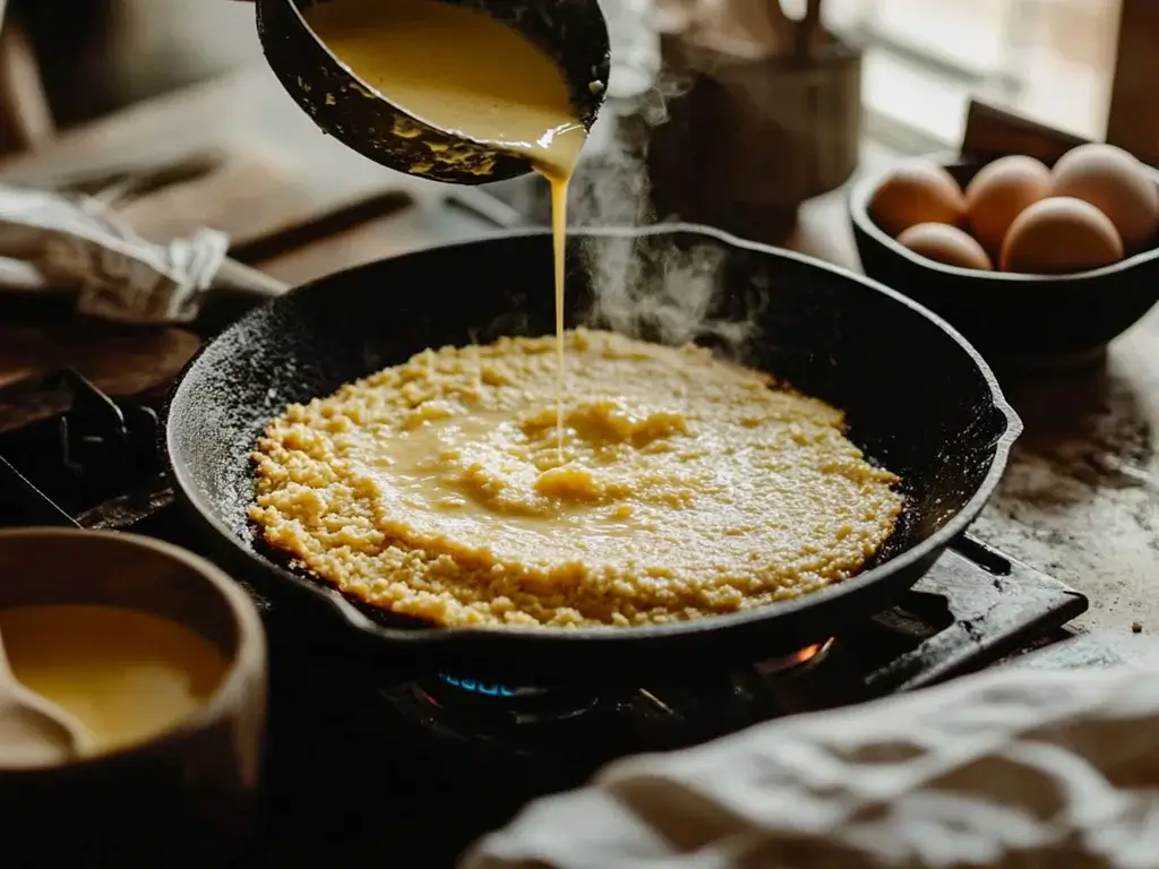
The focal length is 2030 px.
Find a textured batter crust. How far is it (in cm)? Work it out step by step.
Position in the image: (575, 507)
Endpoints: (259, 483), (900, 497)
Size in pixels = √((900 - 259)² + (497 - 483)²) = 641 px
Real size ≈ 24.3 cm
Depth = focal length · real size / size in pixels = 2030 · 24.3 / 641 = 77.0 cm
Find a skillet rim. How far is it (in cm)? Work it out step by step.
Position in the image: (615, 634)
Endpoints: (191, 507), (1020, 431)
Size in pixels = √((1020 - 191)² + (507 - 431)²) = 832 px
Real size ≈ 26.3 cm
Depth = focal length · real size / size in pixels = 2030 · 26.3 / 832 = 64.2 cm
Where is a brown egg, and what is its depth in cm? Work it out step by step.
Position in the image: (1061, 239)
Endpoints: (1003, 244), (1117, 233)
Size in pixels = √((1117 - 1003)² + (244 - 233)²) = 115 px
Real size ≈ 4.8 cm
Depth = focal length · real size / size in pixels = 2030 · 4.8 / 115 = 84.7 cm
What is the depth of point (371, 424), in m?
0.82
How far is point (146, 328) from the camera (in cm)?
89.5
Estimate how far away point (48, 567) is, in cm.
63.8
